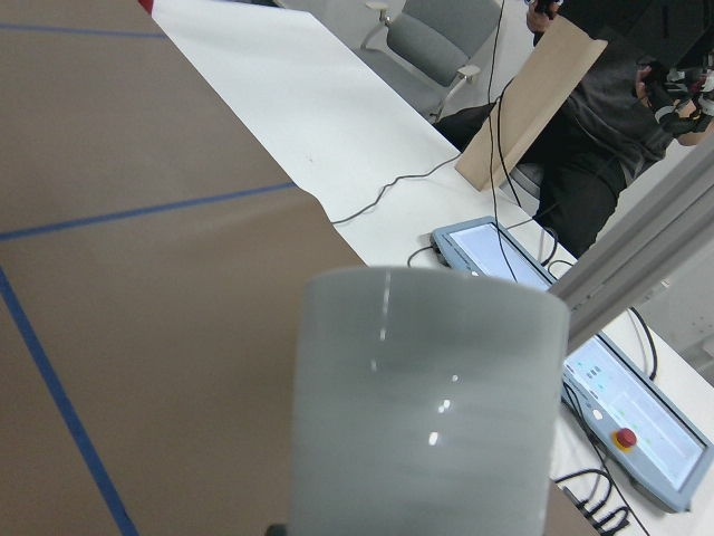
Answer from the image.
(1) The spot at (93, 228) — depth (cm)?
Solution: About 56.1 cm.
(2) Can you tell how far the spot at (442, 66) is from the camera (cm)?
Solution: About 241.4 cm.
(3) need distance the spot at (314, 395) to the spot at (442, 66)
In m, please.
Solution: About 2.517 m.
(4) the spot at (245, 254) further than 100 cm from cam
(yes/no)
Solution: No.
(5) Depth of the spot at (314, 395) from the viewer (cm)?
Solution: About 12.6 cm.
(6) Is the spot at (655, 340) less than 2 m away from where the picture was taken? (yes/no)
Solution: Yes.
